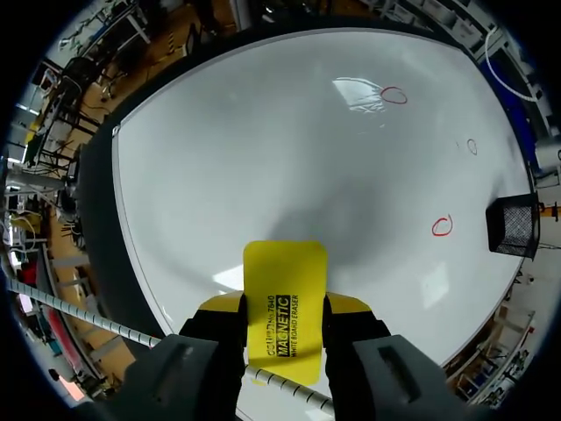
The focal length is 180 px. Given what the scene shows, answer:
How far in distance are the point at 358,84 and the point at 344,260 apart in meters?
0.194

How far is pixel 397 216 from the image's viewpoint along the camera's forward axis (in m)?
0.156

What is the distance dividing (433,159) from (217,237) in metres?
0.250

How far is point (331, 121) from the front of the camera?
6.40 inches

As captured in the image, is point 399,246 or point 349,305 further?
point 399,246

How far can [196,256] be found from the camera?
16.3 cm

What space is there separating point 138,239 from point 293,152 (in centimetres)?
20.0

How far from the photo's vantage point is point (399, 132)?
0.159 m

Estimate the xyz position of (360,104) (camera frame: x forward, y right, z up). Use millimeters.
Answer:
(162, 82, 118)

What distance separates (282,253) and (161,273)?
0.157m

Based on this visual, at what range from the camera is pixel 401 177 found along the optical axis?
0.517 ft

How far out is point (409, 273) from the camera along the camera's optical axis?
0.153 metres

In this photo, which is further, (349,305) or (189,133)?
(189,133)

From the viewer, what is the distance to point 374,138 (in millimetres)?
160

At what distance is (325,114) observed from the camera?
0.163 meters

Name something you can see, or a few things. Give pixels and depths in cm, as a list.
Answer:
- eraser (285, 299): 9.3 cm

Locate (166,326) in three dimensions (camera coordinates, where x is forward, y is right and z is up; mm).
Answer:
(162, -145, -138)
